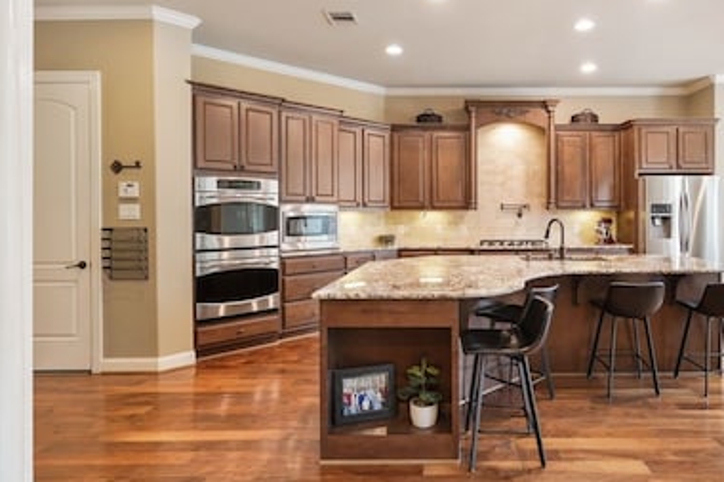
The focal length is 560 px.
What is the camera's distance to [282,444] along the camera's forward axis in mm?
3215

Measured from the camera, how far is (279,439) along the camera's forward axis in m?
3.30

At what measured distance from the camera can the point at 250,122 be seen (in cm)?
536

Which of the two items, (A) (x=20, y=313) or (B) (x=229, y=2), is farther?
(B) (x=229, y=2)

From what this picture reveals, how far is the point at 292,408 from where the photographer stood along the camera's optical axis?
3774 mm

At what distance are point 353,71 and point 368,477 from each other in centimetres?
465

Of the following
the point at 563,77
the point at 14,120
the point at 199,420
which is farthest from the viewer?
the point at 563,77

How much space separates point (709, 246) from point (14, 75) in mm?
6200

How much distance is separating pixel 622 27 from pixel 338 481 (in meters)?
4.11

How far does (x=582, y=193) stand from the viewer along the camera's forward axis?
21.6 feet

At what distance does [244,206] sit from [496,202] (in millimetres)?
3246

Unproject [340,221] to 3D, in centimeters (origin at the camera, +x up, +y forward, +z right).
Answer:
(24, 674, -22)

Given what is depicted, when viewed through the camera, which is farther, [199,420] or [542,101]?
[542,101]

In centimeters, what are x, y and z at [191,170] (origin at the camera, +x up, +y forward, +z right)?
(60, 495, -138)

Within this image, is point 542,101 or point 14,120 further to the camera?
point 542,101

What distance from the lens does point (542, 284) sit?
12.9 ft

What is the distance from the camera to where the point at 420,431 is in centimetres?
293

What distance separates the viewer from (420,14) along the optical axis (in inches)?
171

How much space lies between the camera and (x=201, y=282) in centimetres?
506

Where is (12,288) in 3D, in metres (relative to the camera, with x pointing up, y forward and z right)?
(-0.18, 2.54, -1.38)

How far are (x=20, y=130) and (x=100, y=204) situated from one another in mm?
2322

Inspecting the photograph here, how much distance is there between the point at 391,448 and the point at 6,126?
2199mm

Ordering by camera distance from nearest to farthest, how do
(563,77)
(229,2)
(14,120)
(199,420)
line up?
(14,120)
(199,420)
(229,2)
(563,77)
